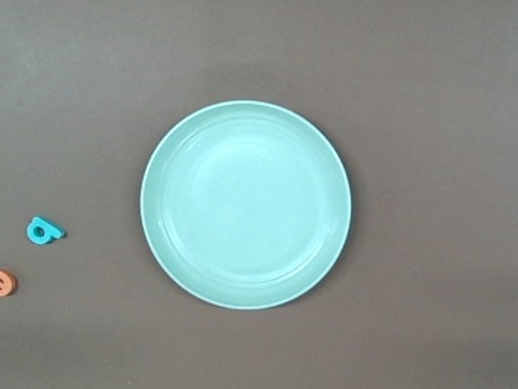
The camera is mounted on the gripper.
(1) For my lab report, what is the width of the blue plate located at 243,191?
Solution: 19.8 cm.
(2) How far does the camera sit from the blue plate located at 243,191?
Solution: 55.8 cm.
